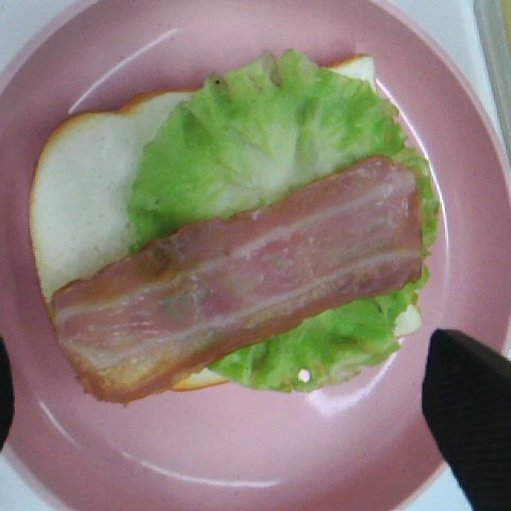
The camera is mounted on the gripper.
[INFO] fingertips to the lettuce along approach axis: 8.2 cm
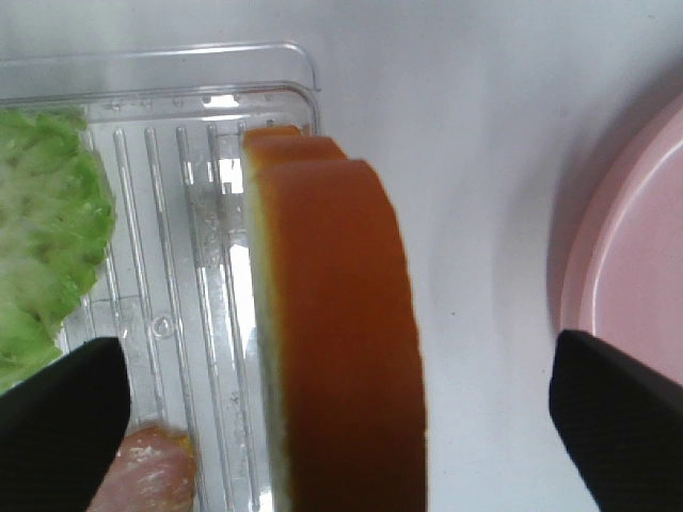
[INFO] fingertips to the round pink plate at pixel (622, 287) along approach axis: 8.7 cm
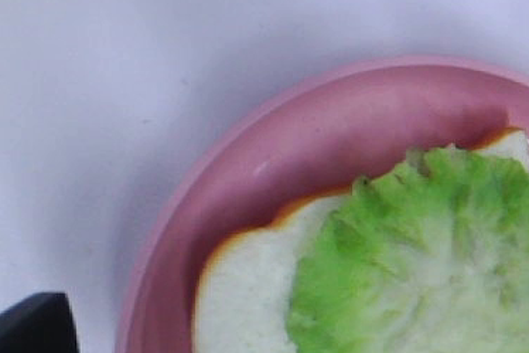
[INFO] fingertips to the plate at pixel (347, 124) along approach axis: 13.2 cm
